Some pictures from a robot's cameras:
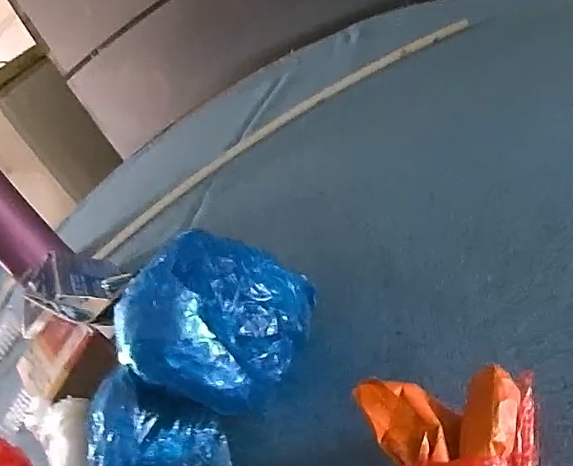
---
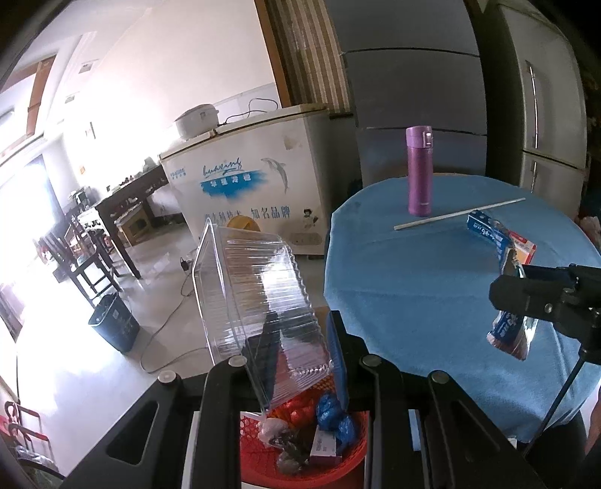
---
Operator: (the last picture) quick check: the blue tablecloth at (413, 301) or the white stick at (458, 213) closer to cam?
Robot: The blue tablecloth
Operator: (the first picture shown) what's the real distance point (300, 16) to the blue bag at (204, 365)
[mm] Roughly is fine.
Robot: Approximately 661 millimeters
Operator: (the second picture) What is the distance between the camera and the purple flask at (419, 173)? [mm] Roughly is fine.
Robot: Approximately 457 millimeters
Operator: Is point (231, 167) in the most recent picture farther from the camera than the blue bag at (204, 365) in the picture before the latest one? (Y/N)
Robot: Y
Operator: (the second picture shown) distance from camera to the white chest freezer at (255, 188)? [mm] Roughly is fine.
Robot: Approximately 1224 millimeters
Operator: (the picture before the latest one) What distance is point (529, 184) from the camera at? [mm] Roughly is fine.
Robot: Approximately 213 millimeters
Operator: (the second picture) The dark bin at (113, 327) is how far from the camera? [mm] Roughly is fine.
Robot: Approximately 1001 millimeters
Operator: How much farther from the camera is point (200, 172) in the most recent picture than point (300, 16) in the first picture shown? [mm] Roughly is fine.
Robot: 545 millimeters
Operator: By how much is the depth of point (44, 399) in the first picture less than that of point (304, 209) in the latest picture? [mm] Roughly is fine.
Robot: 1005 millimeters
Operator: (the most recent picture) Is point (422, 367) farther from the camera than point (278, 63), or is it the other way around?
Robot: Point (278, 63)
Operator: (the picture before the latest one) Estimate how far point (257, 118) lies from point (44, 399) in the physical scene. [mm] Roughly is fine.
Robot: Approximately 352 millimeters
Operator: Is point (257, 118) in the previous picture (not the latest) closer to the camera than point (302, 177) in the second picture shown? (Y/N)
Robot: Y
